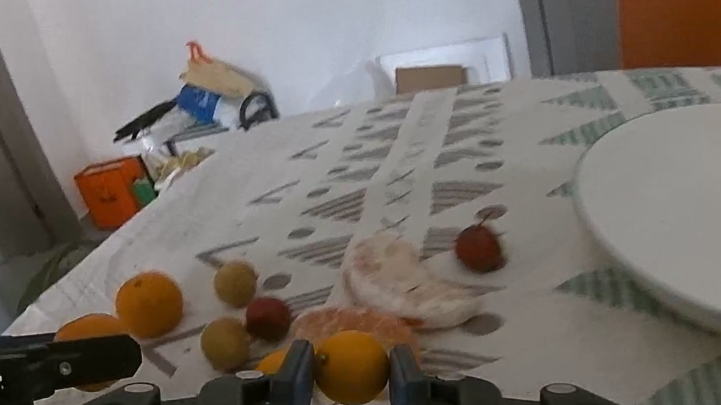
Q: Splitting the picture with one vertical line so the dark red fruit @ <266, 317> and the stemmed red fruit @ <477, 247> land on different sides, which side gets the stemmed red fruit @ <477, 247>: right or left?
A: right
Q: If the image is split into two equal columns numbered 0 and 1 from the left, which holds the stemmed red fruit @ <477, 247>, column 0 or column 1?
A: column 1
